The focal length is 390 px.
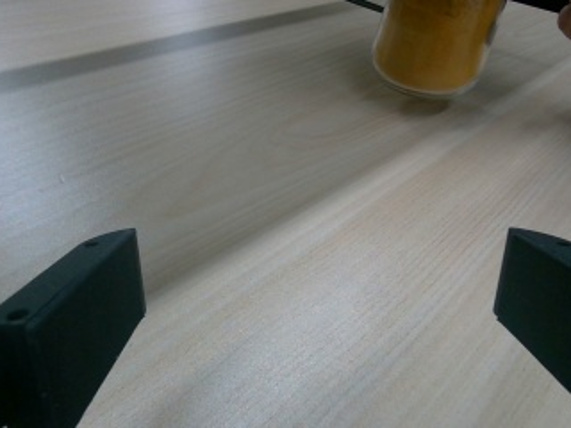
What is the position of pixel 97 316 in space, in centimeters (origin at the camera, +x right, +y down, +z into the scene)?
(-3.6, 2.0, 7.4)

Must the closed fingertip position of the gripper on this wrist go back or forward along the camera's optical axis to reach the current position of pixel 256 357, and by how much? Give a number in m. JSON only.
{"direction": "forward", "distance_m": 0.024}

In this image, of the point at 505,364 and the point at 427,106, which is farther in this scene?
the point at 427,106

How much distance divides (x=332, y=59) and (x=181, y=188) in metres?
0.210

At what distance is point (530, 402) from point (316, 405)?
2.97 inches

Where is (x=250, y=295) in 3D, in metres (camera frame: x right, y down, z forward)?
(-0.014, 0.033, 0.155)

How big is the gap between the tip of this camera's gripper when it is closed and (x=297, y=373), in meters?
0.054

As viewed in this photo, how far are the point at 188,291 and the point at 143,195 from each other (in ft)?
0.209

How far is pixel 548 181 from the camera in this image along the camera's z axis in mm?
231

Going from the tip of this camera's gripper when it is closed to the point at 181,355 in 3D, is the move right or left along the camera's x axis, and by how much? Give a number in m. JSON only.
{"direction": "left", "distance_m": 0.047}

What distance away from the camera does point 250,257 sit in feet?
0.554

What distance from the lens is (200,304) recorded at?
0.150 m

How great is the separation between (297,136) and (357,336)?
137 mm

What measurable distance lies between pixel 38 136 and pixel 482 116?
11.65 inches

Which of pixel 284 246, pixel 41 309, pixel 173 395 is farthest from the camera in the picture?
pixel 284 246

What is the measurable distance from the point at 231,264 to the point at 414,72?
0.196 m

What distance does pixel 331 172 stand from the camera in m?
0.219

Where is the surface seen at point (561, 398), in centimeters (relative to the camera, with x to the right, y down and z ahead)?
(9.8, 6.5, 13.6)

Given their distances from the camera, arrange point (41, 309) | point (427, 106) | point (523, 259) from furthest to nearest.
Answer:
point (427, 106) → point (523, 259) → point (41, 309)

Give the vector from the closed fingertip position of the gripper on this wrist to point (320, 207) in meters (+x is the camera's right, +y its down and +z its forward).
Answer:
(0.007, -0.010, 0.084)

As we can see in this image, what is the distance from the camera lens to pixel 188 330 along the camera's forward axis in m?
0.142

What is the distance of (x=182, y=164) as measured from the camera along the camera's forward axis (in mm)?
212

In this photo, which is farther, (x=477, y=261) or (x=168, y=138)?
(x=168, y=138)

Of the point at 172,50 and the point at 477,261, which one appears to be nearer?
the point at 477,261

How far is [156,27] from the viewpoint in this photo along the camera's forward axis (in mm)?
356

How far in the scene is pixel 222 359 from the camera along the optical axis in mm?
135

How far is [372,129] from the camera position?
25.6 centimetres
